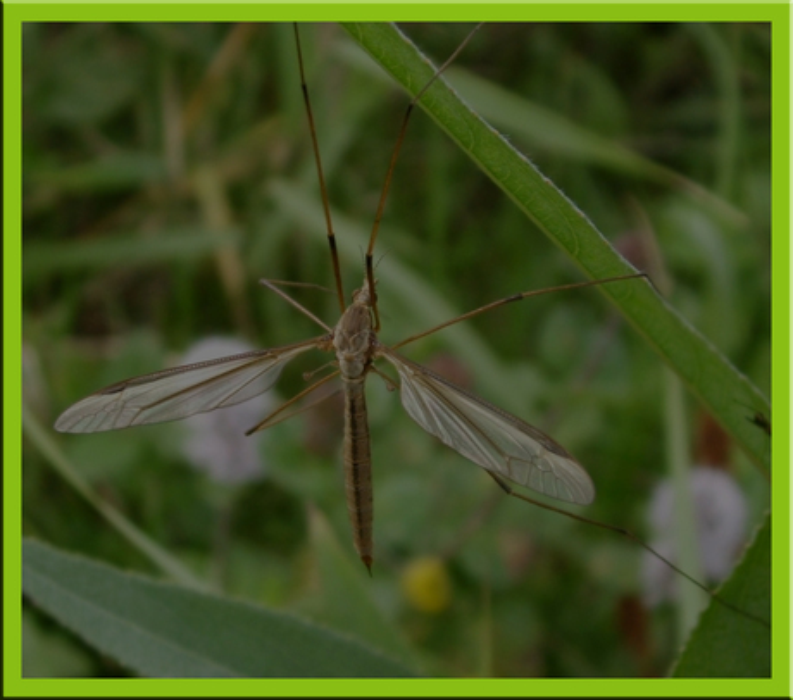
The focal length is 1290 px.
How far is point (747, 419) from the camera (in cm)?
12.0
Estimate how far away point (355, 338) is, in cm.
14.2
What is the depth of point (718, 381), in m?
0.119
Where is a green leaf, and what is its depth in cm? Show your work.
Position in the image: (576, 242)
Edges: (366, 25), (766, 466)
Span in the image = sqrt((766 - 366)^2 + (466 - 25)^2) = 595 px
Real span ≈ 5.2 cm
Distance from the camera = focal length * real span / span in the image = 1290 * 5.2 / 595 = 11.3 cm
